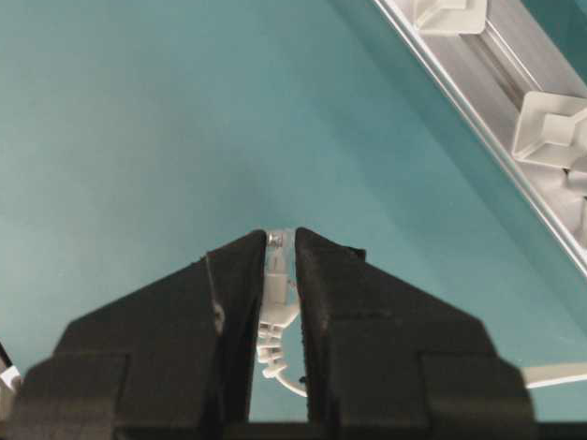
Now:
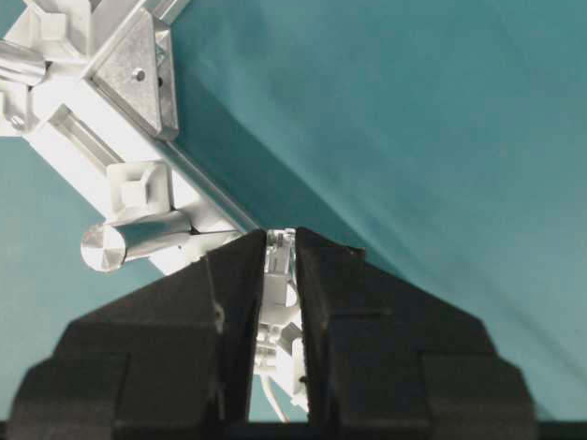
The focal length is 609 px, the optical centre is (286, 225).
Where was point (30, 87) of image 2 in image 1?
out of view
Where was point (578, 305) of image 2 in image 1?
out of view
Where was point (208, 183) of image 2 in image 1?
out of view
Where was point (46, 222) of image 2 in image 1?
out of view
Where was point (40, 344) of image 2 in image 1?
[210, 99]
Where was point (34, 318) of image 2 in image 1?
[208, 71]
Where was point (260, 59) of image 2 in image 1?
out of view
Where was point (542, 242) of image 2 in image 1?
out of view
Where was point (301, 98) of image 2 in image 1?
out of view
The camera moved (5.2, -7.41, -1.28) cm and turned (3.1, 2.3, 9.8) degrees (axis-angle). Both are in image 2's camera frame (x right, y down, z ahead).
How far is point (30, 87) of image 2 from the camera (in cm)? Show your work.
Match in image 1: out of view, so can't triangulate
Depth ≈ 19.8 cm
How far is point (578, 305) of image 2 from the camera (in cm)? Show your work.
Match in image 1: out of view, so can't triangulate
Depth ≈ 20.6 cm
